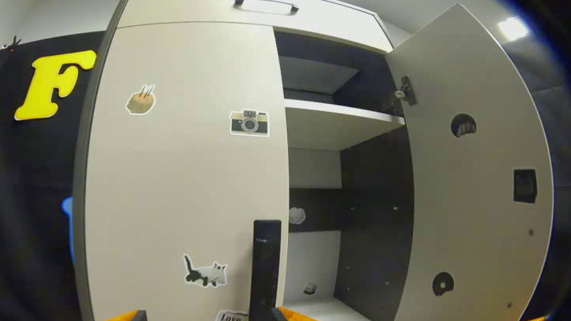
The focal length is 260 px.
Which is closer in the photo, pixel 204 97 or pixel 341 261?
pixel 204 97

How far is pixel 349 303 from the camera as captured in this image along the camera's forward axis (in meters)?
0.541

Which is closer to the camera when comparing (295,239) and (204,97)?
(204,97)

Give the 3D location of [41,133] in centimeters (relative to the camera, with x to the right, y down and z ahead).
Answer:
(-78.4, -14.8, 54.2)

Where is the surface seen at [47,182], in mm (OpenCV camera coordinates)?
(-731, 48, 525)

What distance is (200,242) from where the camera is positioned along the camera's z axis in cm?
26.6

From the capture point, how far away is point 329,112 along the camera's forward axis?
1.341ft

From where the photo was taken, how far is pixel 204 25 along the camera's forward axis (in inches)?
13.57

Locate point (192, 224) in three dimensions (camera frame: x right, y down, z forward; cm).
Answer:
(-10.6, 8.4, 26.8)

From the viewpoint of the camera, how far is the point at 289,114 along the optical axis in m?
0.416

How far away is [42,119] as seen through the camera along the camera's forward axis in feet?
1.811

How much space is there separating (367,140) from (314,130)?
14.3cm

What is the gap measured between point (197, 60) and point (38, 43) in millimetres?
1022

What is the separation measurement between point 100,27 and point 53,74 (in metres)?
0.320

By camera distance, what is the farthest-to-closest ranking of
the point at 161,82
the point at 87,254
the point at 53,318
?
the point at 53,318
the point at 161,82
the point at 87,254

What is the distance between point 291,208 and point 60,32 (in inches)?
49.20

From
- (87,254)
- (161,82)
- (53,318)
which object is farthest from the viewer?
(53,318)

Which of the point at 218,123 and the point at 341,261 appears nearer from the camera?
the point at 218,123

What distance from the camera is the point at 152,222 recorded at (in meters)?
0.253

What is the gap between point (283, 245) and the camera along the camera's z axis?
0.302m

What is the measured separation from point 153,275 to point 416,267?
41.2 centimetres

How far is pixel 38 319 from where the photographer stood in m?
0.370

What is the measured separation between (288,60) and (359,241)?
1.589ft
